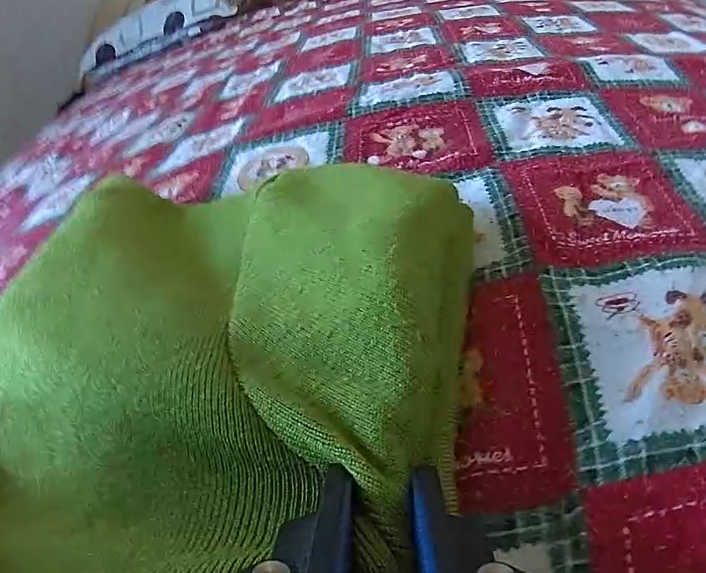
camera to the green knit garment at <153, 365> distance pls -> About 139 millimeters.
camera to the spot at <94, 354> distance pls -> About 149 millimeters.
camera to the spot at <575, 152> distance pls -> About 249 millimeters.
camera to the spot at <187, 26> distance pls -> About 1147 millimeters.
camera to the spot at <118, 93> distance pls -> About 917 millimeters.
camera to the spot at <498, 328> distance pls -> About 164 millimeters.
